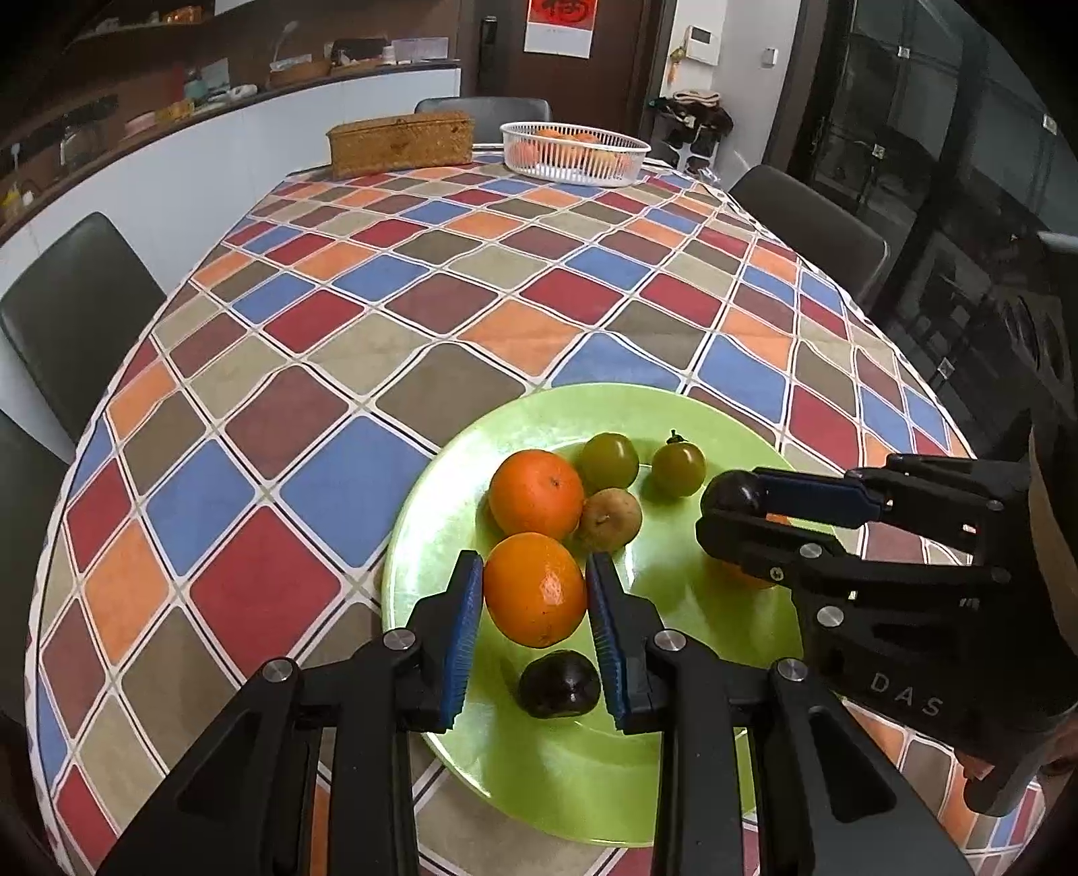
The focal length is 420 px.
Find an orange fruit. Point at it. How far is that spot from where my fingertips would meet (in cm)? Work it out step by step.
Where the fingertips would meet: pixel (533, 566), depth ≈ 13.1 cm
Orange fruit: pixel (533, 582), depth ≈ 10.6 cm
Forward = object depth − fingertip depth = 10.6 − 13.1 = -2.5 cm
Right of the fingertips ≈ 0.0 cm
Down from the fingertips ≈ -0.2 cm
Total distance = √(forward² + right² + down²) = √((-2.5)² + 0.0² + (-0.2)²) = 2.5 cm
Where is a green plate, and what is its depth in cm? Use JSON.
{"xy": [571, 777], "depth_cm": 11.5}
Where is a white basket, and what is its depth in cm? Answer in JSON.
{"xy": [612, 162], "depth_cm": 52.6}
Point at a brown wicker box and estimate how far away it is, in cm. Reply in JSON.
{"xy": [421, 138], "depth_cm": 53.2}
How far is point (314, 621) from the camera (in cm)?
15.3
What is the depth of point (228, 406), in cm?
22.1
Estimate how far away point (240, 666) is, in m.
0.133
